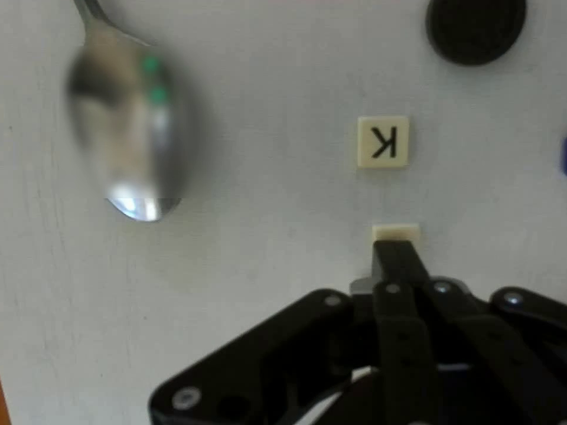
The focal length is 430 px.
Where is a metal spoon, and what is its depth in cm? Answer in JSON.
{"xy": [126, 123], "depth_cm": 13.7}
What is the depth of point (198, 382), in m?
0.089
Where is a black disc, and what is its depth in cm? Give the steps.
Location: (475, 27)
Edge pixels: (426, 33), (520, 33)
Span in the image = 520 - 426 = 94 px
Actual span: about 3.0 cm
Distance = focal length * actual span / span in the image = 430 * 3.0 / 94 = 13.7 cm
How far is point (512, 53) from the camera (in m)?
0.151
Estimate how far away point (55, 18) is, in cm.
14.6
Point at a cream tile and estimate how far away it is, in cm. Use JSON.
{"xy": [396, 231], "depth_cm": 17.4}
